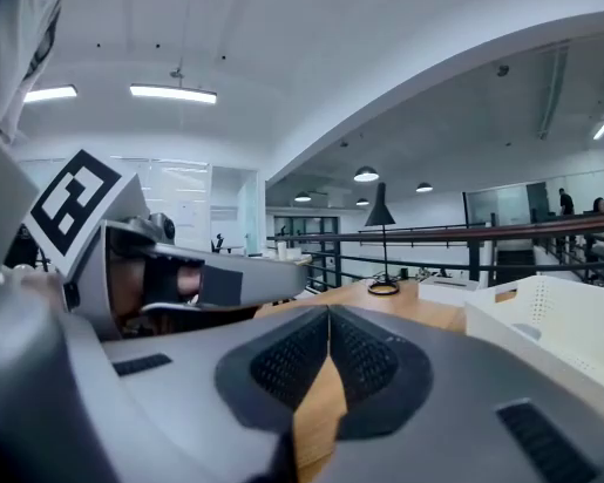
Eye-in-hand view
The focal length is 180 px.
> From where this photo was taken, how far away is pixel (183, 176)? No need to be exact. Tell me briefly.
Pixel (183, 176) appears at a camera distance of 274 centimetres.
> From where this photo was taken, how far away is pixel (361, 136)? No need to be exact. Tell me briefly.
Pixel (361, 136) appears at a camera distance of 340 centimetres.
> From where this photo was taken, how far away is pixel (421, 318)? No need to be exact. Tell me briefly.
Pixel (421, 318) appears at a camera distance of 44 centimetres.
> From where this photo was taken, how far away is pixel (283, 318)? No need to be exact. Tell me briefly.
Pixel (283, 318) appears at a camera distance of 9 centimetres.
> From where this photo was taken, how far away is pixel (475, 118)? No need to be exact. Tell me briefly.
Pixel (475, 118) appears at a camera distance of 197 centimetres.
> From where this photo was taken, how far away is pixel (387, 217)? No need to be exact. Tell me briefly.
Pixel (387, 217) appears at a camera distance of 68 centimetres.
> What distance is pixel (293, 79) from the camera at? No need to be exact. Tell me briefly.
Relative to the camera, pixel (293, 79) sits at a depth of 222 centimetres.
